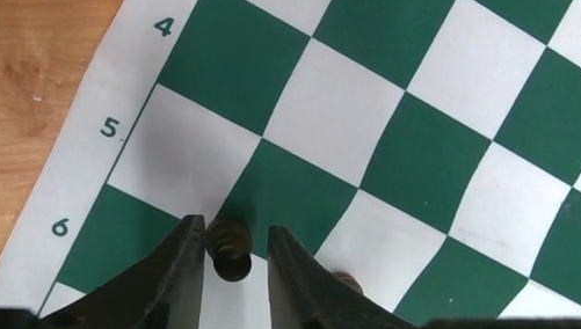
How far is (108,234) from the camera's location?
159 mm

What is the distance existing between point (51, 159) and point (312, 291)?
10.3cm

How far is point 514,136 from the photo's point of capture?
0.604 ft

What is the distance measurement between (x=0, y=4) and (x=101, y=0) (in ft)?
0.099

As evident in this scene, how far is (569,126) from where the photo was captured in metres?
0.188

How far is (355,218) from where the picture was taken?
0.175 meters

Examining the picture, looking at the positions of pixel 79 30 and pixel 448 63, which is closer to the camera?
pixel 79 30

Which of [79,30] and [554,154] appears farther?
[554,154]

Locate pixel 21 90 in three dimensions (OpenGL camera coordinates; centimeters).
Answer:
(-8.4, 2.3, -14.8)

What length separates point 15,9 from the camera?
5.68 inches

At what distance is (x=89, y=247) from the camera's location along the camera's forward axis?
158mm

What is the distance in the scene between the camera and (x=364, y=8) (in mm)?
166

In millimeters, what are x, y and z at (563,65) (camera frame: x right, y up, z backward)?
(94, 34, -184)

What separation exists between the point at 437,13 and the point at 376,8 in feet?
0.070

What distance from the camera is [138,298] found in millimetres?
83

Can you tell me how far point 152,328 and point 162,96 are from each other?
0.098 metres

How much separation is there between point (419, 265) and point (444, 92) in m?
0.061

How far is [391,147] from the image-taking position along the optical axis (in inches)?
6.88

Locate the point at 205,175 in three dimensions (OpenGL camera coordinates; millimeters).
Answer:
(-28, -4, -162)
